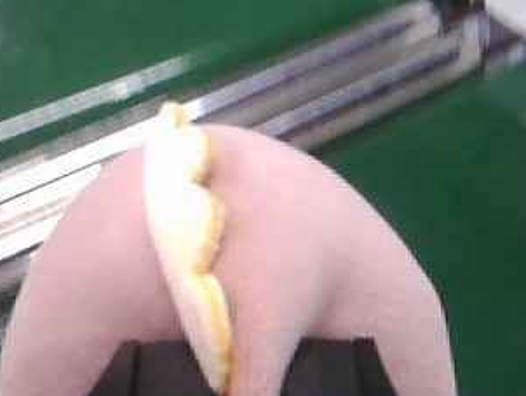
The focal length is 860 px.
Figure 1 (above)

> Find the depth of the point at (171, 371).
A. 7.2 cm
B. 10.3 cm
B.
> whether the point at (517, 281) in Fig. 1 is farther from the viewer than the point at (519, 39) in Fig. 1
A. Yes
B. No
B.
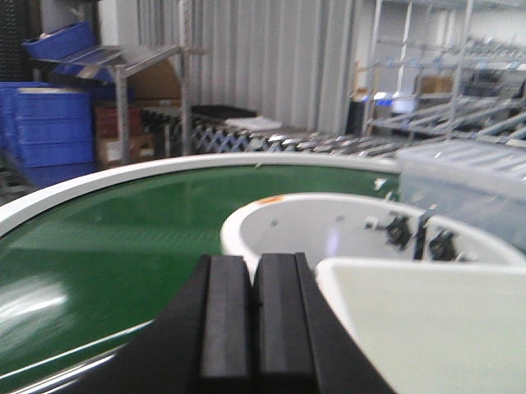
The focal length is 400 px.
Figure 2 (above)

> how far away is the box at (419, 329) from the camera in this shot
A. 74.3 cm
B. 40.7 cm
B.
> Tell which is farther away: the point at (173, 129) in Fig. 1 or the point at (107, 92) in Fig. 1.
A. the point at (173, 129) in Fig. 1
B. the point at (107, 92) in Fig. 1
B.
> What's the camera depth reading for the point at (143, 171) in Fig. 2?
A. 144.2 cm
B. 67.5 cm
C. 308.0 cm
A.
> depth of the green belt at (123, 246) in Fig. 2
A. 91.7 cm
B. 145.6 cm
A.
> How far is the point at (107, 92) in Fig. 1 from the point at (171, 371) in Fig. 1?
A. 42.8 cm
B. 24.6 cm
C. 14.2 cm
A.
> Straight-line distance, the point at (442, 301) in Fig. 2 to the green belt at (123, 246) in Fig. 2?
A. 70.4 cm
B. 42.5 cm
A.
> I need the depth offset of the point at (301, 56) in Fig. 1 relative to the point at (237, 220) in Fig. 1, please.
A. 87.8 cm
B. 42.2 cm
B.
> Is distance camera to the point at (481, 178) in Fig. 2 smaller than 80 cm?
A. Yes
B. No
B.
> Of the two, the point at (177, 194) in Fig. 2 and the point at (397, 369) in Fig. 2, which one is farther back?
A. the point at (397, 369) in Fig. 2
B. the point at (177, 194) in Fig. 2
B.
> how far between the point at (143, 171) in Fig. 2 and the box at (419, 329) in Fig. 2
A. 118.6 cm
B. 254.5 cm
A.
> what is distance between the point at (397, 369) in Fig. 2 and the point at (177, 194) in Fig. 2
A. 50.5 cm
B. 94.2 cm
B.
